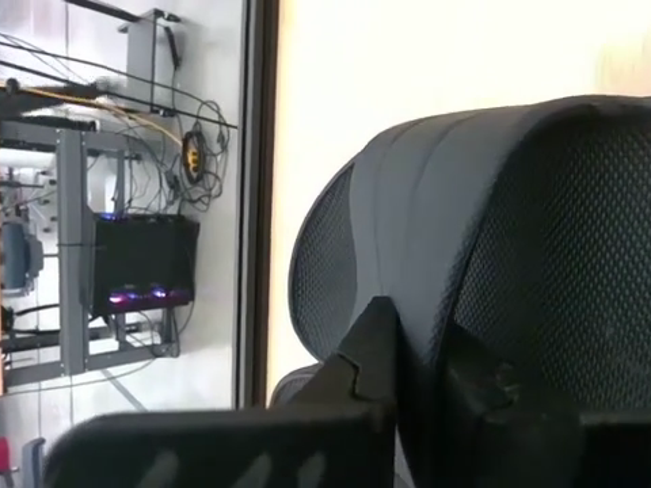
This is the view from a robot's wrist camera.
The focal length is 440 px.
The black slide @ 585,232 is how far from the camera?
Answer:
Around 0.095 metres.
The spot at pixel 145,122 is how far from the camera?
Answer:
Around 2.393 metres.
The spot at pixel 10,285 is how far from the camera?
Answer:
Around 2.340 metres.
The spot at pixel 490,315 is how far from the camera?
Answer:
Around 0.107 metres.
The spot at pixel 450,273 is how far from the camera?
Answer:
Around 0.085 metres.
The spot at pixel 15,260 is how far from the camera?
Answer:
Around 2.361 metres.
